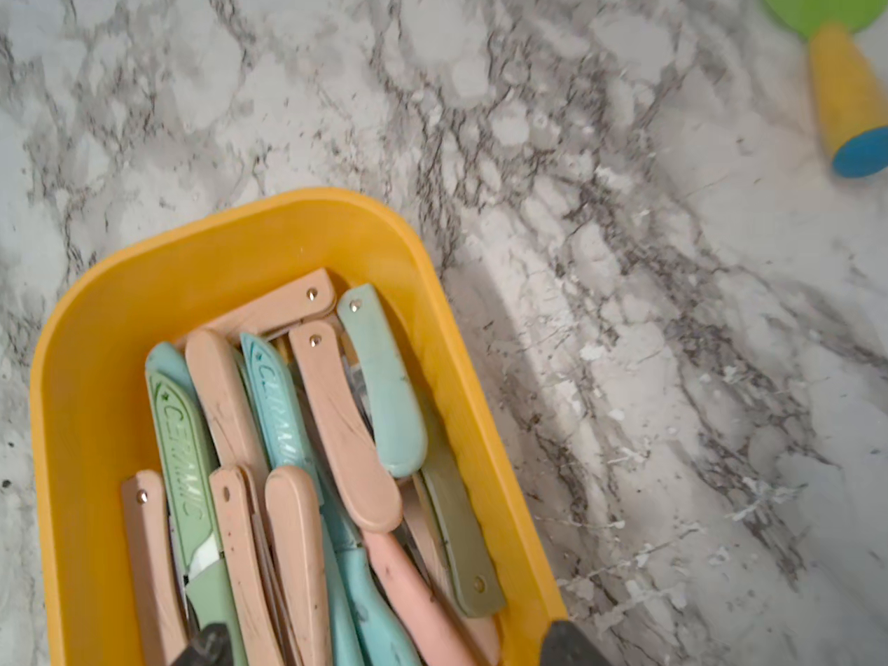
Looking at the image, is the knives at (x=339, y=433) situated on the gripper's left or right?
left
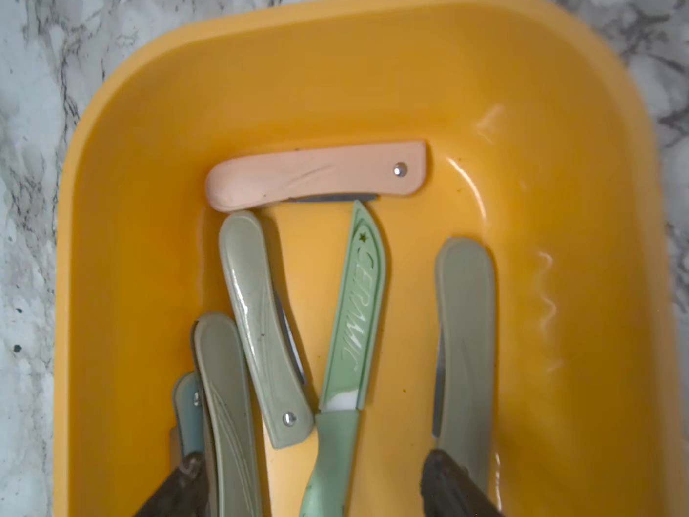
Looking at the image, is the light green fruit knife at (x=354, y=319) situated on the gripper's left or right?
right
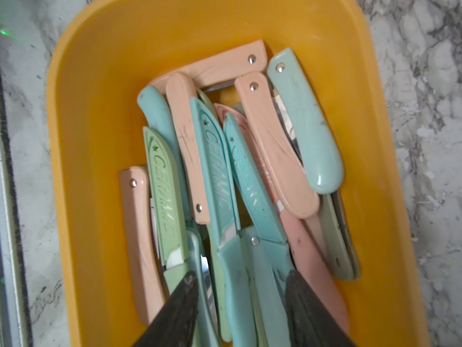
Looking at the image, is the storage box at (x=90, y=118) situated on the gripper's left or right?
left
